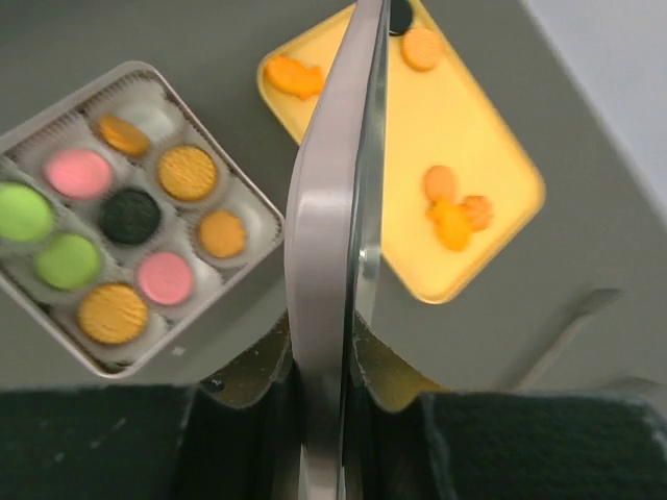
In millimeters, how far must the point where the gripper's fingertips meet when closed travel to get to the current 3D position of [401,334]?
295

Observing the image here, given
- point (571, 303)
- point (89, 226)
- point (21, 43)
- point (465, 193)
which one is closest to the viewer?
point (89, 226)

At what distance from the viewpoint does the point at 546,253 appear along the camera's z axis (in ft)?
1.640

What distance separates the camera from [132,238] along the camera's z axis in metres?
0.327

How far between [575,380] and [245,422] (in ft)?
1.857

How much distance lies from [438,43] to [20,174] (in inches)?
16.86

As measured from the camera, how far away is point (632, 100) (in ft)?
1.654

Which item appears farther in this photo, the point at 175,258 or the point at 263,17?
the point at 263,17

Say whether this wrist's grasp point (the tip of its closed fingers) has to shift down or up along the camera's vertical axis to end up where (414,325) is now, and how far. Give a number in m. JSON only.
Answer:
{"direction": "down", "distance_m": 0.056}

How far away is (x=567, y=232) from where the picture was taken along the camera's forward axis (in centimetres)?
51.4

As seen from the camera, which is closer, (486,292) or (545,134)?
(486,292)

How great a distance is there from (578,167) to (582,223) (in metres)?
0.074

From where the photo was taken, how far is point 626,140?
21.30 inches

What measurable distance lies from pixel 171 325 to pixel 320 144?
0.294 m

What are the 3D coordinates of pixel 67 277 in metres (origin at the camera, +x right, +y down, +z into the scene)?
(-0.204, 0.019, 0.311)

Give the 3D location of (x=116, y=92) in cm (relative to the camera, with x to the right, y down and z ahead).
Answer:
(-17.7, -13.2, 33.0)

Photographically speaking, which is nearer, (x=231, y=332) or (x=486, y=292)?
(x=231, y=332)

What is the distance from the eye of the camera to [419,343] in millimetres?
433

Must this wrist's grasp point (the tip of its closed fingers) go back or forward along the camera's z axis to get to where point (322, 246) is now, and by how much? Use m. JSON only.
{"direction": "back", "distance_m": 0.073}

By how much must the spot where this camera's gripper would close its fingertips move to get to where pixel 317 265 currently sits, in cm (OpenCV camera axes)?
(0.1, -1.8, -7.1)

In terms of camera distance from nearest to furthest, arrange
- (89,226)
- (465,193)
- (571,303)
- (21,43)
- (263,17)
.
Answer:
1. (89,226)
2. (21,43)
3. (263,17)
4. (465,193)
5. (571,303)

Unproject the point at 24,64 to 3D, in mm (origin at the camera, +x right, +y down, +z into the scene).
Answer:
(-260, -160, 340)

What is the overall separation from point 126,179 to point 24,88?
4.73 inches

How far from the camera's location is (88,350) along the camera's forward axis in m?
0.303

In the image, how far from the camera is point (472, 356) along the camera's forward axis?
45.3 centimetres

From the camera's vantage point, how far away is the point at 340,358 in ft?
0.289
